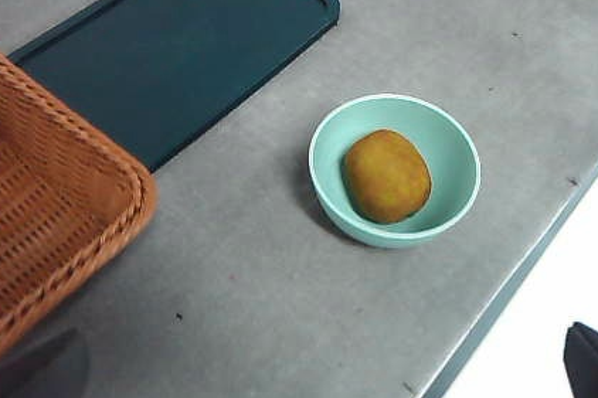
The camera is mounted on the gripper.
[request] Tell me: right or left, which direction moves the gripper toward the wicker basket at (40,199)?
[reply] left
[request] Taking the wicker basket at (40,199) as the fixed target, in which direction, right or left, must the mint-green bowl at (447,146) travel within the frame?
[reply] left
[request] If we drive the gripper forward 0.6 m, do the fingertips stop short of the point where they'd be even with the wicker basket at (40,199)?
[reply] nope
